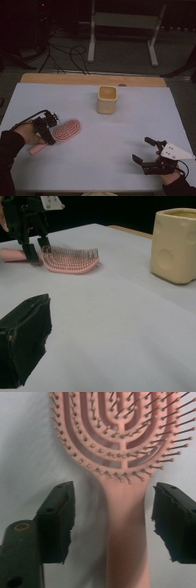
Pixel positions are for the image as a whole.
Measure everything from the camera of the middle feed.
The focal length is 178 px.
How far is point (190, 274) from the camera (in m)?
0.293
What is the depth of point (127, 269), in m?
0.365
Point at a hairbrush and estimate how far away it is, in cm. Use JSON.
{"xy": [68, 260], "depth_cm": 36.7}
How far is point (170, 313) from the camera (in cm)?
24.6
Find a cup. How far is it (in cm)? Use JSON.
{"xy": [183, 245], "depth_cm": 26.5}
